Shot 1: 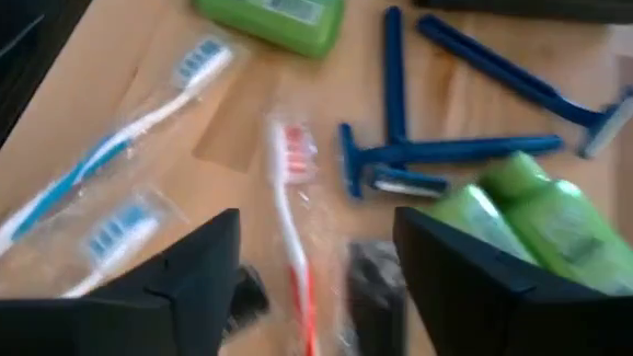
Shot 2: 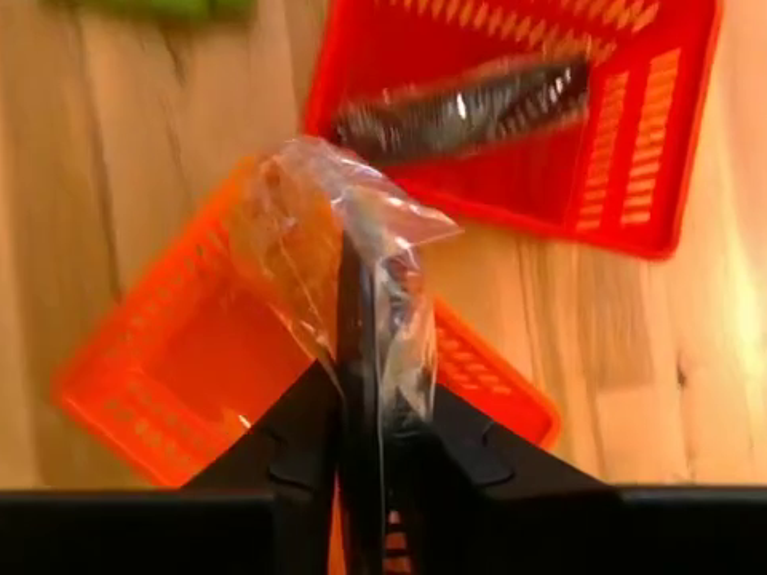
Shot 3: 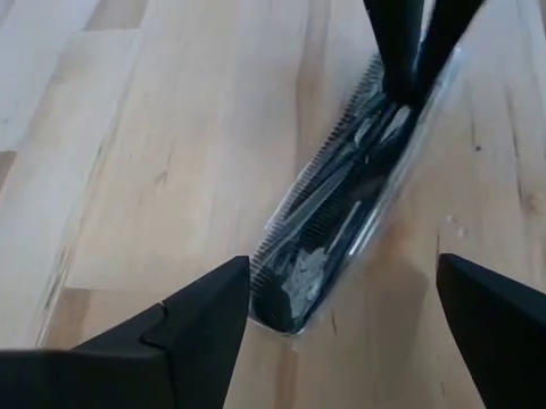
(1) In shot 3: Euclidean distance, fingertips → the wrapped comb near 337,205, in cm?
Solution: 2.3 centimeters.
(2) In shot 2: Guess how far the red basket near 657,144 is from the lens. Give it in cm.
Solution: 20.3 centimeters.
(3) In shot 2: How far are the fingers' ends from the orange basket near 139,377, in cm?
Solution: 13.3 centimeters.
